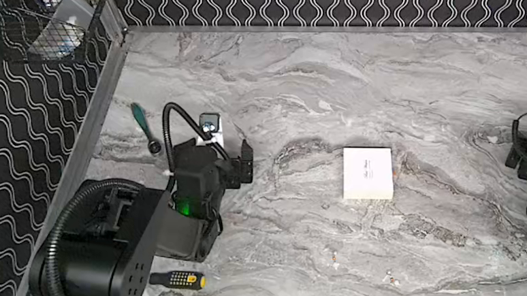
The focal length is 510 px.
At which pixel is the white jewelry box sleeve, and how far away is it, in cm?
(368, 173), 94.8 cm
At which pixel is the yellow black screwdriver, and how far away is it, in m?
(154, 277), 0.837 m
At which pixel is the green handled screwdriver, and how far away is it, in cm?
(154, 146), 100.7 cm
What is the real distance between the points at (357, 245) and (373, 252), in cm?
3.0
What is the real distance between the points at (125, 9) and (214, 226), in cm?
69.9
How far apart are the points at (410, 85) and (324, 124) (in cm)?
21.7
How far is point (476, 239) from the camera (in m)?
0.91
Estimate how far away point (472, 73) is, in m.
1.15
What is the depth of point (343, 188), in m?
0.93
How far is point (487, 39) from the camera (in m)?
1.22
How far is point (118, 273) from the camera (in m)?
0.47
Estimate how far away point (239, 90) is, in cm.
112.3
